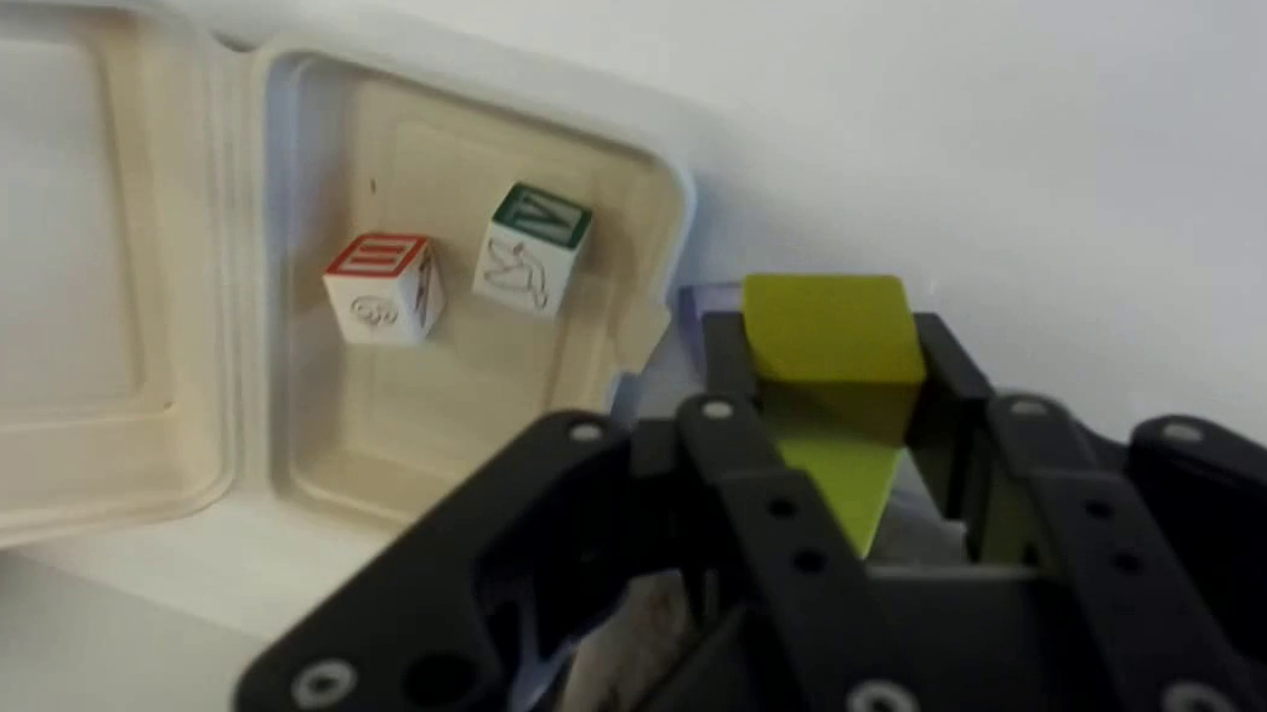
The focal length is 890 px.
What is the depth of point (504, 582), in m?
0.095
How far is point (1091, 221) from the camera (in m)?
0.292
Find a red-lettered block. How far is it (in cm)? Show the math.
Position in the image: (382, 273)
Edges: (327, 289), (442, 289)
Size in pixels = 442 - 327 = 115 px
Physical size ≈ 4.1 cm
Depth = focal length × physical size / size in pixels = 890 × 4.1 / 115 = 31.7 cm
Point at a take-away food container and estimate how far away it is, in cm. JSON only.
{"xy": [134, 174], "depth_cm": 33.2}
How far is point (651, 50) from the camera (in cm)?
28.4
